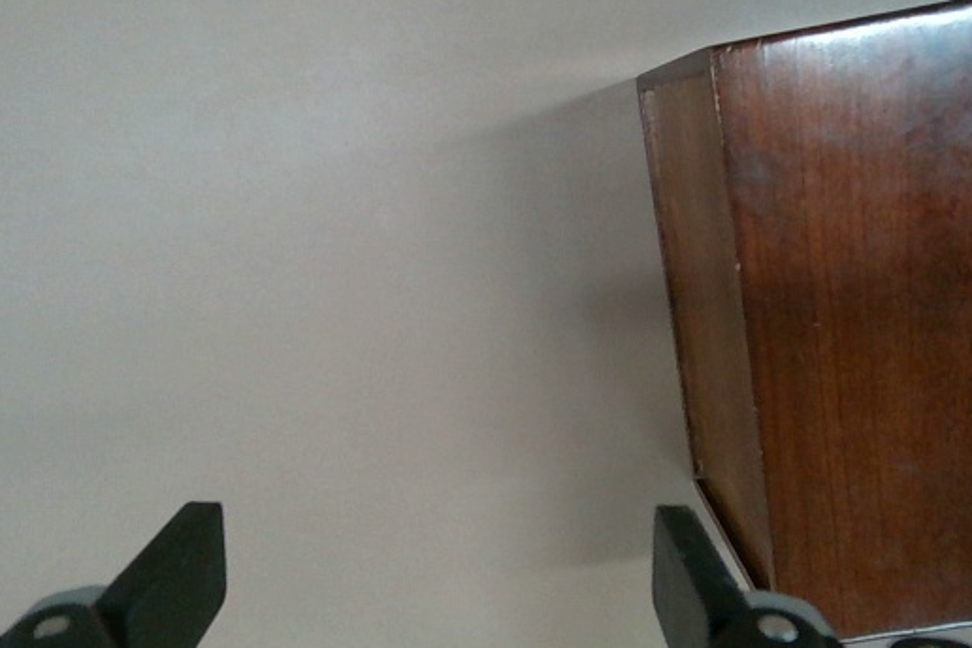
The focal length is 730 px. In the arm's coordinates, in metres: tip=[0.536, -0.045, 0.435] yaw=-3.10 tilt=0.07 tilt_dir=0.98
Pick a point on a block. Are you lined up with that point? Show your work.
Block: pixel (865, 179)
Where the gripper would land: (493, 267)
Error right in the picture ≈ 0.197 m
Error up in the picture ≈ 0.072 m
Picture right, in the arm's axes = (cos(yaw), sin(yaw)) = (cos(-3.10), sin(-3.10)) = (-0.999, -0.042)
Picture up, in the arm's axes = (-sin(yaw), cos(yaw)) = (0.042, -0.999)
Move = error right · picture right + error up · picture up = 0.197 · (-0.999, -0.042) + 0.072 · (0.042, -0.999) = (-0.194, -0.080) m
Target = tip + move = (0.536, -0.045) + (-0.194, -0.080) = (0.342, -0.125) m
Length of the move = √((-0.194)² + (-0.080)²) = 0.210 m
Lined up (within 0.02 m)? 0.210 ≥ 0.02, so no
